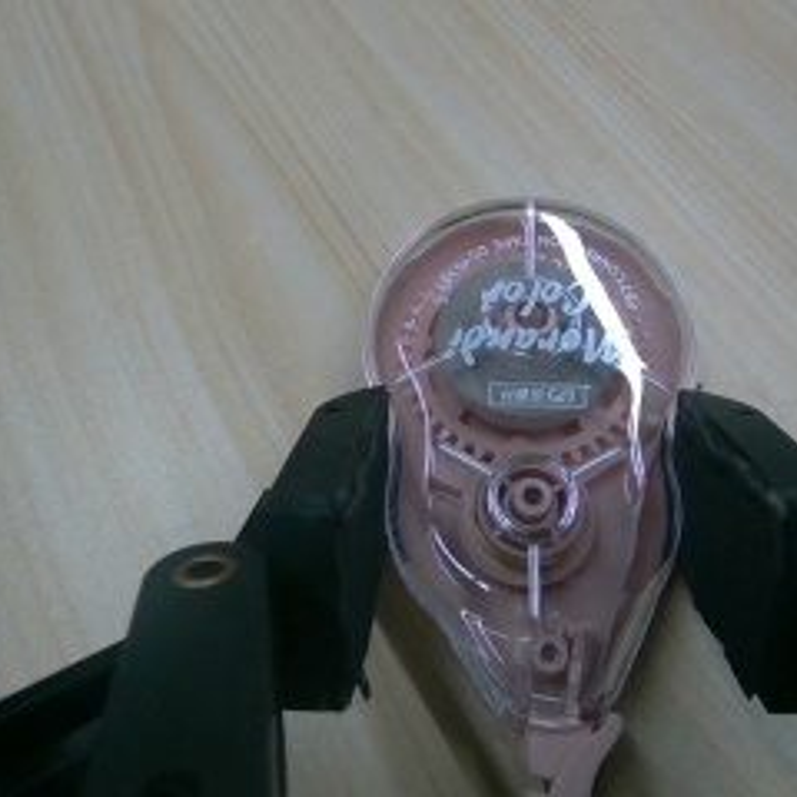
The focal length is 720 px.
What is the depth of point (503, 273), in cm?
9.7
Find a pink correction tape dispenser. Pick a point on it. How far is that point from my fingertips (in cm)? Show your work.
Where the fingertips would meet: pixel (527, 440), depth ≈ 11.2 cm
Pink correction tape dispenser: pixel (526, 323), depth ≈ 9.4 cm
Forward = object depth − fingertip depth = 9.4 − 11.2 = -1.8 cm
Right of the fingertips ≈ -0.2 cm
Down from the fingertips ≈ -1.6 cm
Straight-line distance = √(forward² + right² + down²) = √((-1.8)² + (-0.2)² + (-1.6)²) = 2.4 cm
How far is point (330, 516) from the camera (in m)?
0.067
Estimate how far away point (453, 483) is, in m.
0.088
